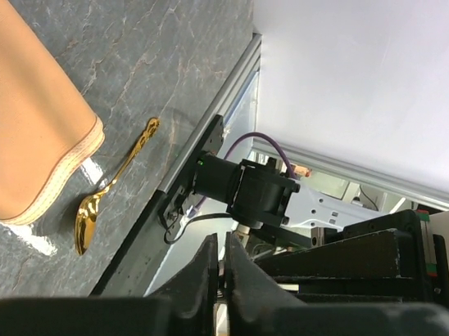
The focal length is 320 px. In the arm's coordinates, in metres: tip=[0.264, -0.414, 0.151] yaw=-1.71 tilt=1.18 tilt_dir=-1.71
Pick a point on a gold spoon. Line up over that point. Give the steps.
Gold spoon: at (88, 208)
Going straight down, the gripper lands at: (26, 169)
Offset right in the image ≈ 0.032 m
Offset up in the image ≈ -0.084 m
Image right, in the arm's axes = (cos(yaw), sin(yaw)) = (cos(-1.71), sin(-1.71)) = (-0.139, -0.990)
Image up, in the arm's axes = (-sin(yaw), cos(yaw)) = (0.990, -0.139)
Move = offset right × image right + offset up × image up = 0.032 × (-0.139, -0.990) + (-0.084) × (0.990, -0.139) = (-0.088, -0.020) m
Target = tip + move = (0.264, -0.414) + (-0.088, -0.020) = (0.176, -0.434) m
Length of the move = √((-0.088)² + (-0.020)²) = 0.090 m
Already lined up (within 0.02 m)? 0.090 ≥ 0.02, so no
